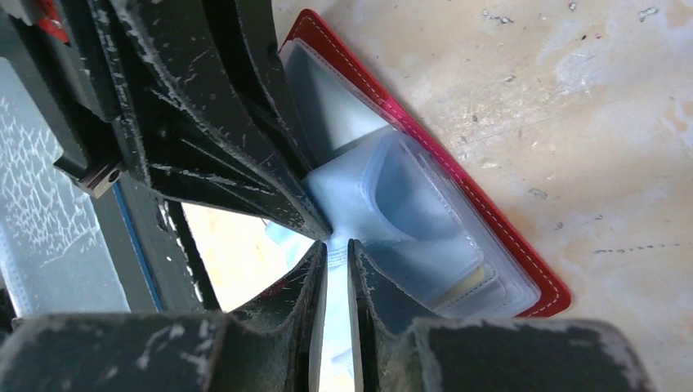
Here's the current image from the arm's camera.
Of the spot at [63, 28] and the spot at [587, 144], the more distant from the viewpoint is the spot at [587, 144].
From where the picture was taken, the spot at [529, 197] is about 125mm away.
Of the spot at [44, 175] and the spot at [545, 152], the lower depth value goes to the spot at [545, 152].
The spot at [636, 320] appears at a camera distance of 115mm.
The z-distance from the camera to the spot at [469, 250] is 127mm.
